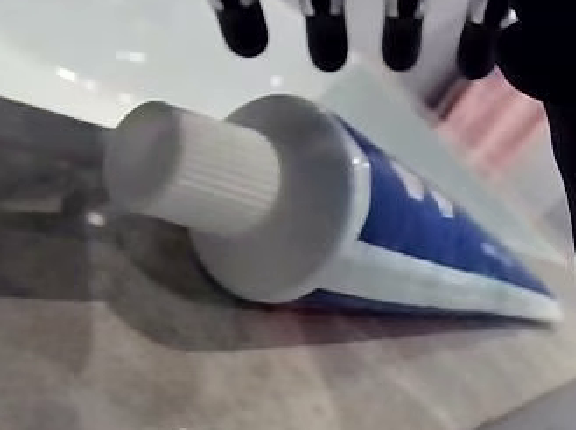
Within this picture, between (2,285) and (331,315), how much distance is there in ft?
0.285

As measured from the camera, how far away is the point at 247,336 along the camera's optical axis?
0.138 metres

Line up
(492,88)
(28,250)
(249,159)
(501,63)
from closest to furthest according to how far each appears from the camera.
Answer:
(501,63), (28,250), (249,159), (492,88)

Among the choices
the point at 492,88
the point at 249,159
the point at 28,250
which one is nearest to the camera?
the point at 28,250

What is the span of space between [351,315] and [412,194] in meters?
0.040

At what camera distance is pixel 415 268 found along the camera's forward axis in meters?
0.156

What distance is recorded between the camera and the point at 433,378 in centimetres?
15.6

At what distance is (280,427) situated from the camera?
0.309ft

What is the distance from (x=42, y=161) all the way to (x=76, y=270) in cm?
4.6

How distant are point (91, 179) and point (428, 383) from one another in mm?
103

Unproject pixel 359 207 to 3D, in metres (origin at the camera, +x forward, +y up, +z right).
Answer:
(0.139, 0.002, 0.019)

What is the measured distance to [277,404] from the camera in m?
0.099

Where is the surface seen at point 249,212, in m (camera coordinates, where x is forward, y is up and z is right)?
(0.131, 0.001, -0.009)

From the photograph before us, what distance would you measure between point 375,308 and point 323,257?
0.031 metres

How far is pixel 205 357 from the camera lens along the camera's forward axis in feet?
0.340

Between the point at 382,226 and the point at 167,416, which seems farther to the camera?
the point at 382,226

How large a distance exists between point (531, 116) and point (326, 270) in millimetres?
838

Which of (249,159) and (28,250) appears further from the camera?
(249,159)

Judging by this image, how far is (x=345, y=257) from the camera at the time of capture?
137mm

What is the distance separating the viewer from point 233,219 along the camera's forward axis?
12.9 cm

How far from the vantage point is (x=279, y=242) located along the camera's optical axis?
0.453ft

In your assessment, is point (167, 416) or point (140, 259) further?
point (140, 259)

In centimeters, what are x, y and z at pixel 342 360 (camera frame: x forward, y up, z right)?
(13.6, -3.7, 1.4)
